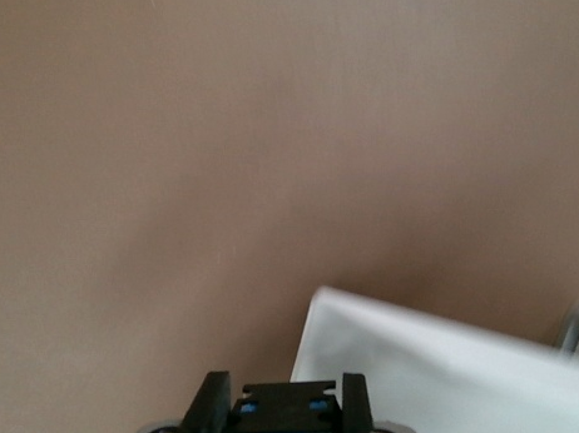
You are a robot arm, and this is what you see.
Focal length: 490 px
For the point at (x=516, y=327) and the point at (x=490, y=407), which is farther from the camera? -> point at (x=516, y=327)
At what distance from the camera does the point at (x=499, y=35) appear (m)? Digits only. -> 0.284
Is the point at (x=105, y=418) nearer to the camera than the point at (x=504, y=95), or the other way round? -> point at (x=504, y=95)
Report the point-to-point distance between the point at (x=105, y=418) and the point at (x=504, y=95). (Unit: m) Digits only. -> 0.359
